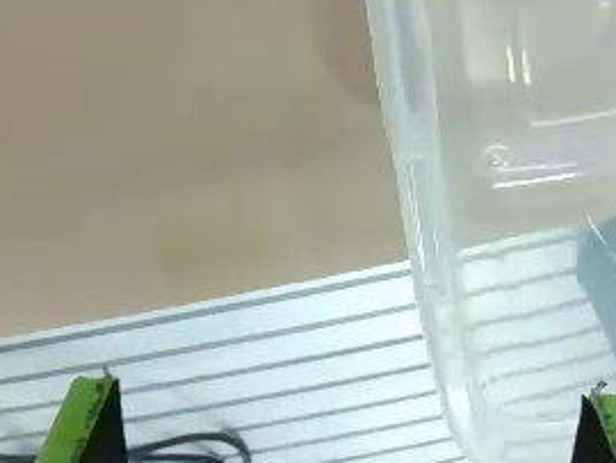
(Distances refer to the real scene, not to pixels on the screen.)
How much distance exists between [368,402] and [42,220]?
1.154ft

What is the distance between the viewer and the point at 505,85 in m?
0.249

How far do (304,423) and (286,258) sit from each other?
0.317m

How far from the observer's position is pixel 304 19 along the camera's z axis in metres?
0.229

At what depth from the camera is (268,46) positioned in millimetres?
234

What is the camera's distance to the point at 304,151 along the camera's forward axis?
0.849 feet

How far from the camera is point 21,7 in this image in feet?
0.717

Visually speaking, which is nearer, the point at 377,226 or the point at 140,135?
the point at 140,135

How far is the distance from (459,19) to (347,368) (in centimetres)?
34.7

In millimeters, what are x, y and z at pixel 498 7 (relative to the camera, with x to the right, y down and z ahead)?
(56, -65, 232)

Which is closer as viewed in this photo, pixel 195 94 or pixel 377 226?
pixel 195 94

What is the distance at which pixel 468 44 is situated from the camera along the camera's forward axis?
238 millimetres

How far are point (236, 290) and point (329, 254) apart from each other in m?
0.036

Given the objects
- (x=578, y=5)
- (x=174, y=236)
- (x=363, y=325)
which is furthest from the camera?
(x=363, y=325)

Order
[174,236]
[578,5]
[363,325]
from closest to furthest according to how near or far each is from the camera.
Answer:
[578,5] < [174,236] < [363,325]

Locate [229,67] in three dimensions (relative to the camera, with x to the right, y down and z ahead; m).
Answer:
(-0.023, -0.048, 0.237)

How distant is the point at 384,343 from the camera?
0.533 meters

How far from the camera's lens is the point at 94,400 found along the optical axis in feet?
0.428

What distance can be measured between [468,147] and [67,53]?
0.128 metres

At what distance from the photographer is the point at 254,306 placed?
50.0cm

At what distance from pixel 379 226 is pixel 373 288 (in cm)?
22.3

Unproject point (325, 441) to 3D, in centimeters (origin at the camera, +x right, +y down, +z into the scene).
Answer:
(1.3, 15.4, 59.4)
